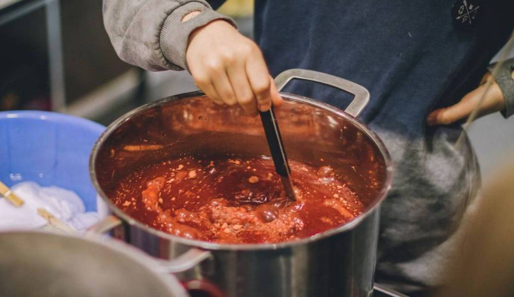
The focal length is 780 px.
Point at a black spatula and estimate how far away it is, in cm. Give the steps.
Location: (278, 151)
Edges: (266, 112), (292, 200)
Size in the image = √((292 - 266)² + (200 - 112)²) = 92 px
Real size ≈ 10.3 cm
Distance = focal length · real size / size in the image = 780 · 10.3 / 92 = 87.3 cm
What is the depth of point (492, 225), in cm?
63.2
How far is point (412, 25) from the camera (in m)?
1.065
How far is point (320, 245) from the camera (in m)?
0.718
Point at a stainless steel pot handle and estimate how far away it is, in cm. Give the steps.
Location: (331, 81)
Edges: (281, 73), (368, 100)
Size in the image = √((368 - 281)² + (100 - 73)²) = 91 px
Real size ≈ 11.1 cm
Distance = focal length · real size / size in the image = 780 · 11.1 / 91 = 95.1 cm
